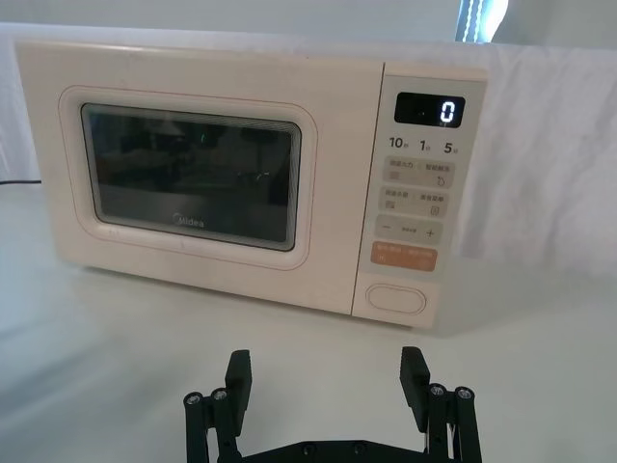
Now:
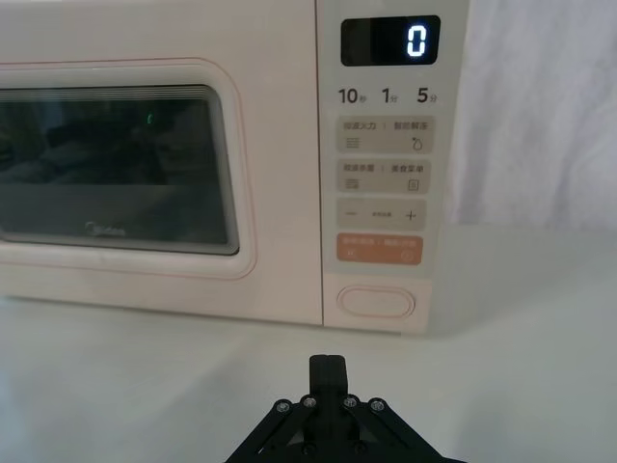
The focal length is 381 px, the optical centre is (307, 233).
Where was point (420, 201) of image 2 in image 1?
[439, 223]
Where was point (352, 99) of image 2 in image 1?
[398, 145]
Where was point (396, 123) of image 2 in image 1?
[427, 165]
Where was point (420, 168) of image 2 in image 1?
[441, 198]
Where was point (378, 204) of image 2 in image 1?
[407, 222]
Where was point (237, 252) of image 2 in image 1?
[292, 249]
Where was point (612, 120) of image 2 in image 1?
[594, 184]
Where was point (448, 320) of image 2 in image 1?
[449, 325]
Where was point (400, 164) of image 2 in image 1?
[427, 194]
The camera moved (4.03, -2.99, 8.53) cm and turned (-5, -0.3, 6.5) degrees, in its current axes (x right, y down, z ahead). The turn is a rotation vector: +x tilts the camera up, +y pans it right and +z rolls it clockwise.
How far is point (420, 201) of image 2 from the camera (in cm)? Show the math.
Same point in image 1: (439, 223)
Lens distortion: small
With the camera's turn undone = (439, 223) rotated by (5, 0.3, -6.5) degrees = (438, 174)
Disparity in y = 174 - 201 = -27 px
Pixels from centre = 174 - 233 = -59 px
Depth = (focal length * move down - pixels from centre * move ahead) / disparity = (381 * (-2.99) - (-59) * 8.53) / (-27) = (-1139.19 - (-503.27)) / (-27) = -635.92 / (-27) = 23.6 cm
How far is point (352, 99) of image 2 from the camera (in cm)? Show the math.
Same point in image 1: (398, 145)
Lens distortion: small
With the camera's turn undone = (398, 145) rotated by (5, 0.3, -6.5) degrees = (390, 99)
Disparity in x = 390 - 352 = 38 px
Pixels from centre = 390 - 307 = 83 px
Depth = (focal length * move right - pixels from centre * move ahead) / disparity = (381 * 4.03 - 83 * 8.53) / 38 = (1535.43 - 707.99) / 38 = 827.44 / 38 = 21.8 cm
